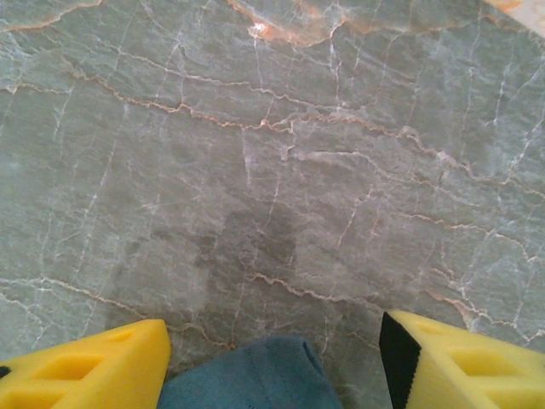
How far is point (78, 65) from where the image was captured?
4.07 inches

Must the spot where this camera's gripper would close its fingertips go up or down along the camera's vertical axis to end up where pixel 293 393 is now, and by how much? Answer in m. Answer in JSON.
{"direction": "down", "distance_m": 0.018}

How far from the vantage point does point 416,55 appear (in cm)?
11.1

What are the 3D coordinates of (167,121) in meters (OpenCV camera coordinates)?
(-0.031, -0.026, 0.103)

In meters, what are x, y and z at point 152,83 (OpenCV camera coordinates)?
(-0.036, -0.038, 0.104)

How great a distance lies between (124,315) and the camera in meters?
0.10

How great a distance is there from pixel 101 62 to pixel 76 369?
87 millimetres

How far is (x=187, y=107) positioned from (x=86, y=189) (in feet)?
0.13

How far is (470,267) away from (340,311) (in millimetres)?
44

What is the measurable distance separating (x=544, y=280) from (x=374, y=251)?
56 millimetres

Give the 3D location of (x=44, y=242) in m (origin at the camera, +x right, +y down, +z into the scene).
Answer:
(-0.065, 0.011, 0.096)

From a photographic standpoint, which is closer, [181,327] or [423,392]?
[423,392]

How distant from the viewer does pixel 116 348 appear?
7.4cm

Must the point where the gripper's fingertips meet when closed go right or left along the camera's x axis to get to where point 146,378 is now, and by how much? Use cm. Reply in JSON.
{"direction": "left", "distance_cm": 3.2}

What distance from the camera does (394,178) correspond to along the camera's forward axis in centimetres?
10.5

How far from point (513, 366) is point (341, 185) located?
0.197 feet

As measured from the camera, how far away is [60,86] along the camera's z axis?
10.2 centimetres

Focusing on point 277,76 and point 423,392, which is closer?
point 423,392

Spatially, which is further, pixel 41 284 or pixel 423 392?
pixel 41 284

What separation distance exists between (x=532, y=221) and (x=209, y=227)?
0.10 m

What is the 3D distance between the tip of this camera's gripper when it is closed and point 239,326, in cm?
1.0

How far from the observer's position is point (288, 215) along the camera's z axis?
4.01 inches

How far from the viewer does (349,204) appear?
0.340 ft

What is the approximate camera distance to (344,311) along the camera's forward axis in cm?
9.9

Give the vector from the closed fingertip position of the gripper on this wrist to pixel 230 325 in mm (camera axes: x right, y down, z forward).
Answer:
(-12, 0, 3)
